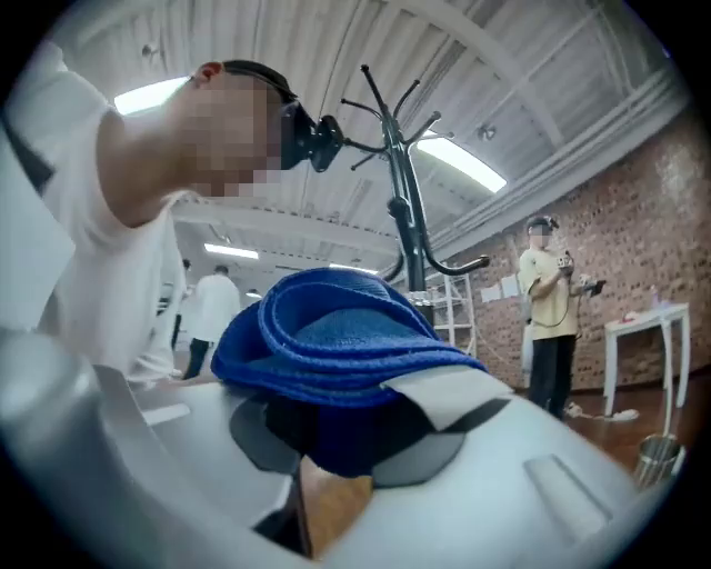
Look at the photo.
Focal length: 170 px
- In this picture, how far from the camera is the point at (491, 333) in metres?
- approx. 1.96 m
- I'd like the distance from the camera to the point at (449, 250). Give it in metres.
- approx. 2.94 m
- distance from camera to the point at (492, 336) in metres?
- approx. 1.93 m
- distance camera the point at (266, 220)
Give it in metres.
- approx. 2.67 m
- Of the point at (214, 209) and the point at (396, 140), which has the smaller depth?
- the point at (396, 140)
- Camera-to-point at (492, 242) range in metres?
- approx. 2.12 m
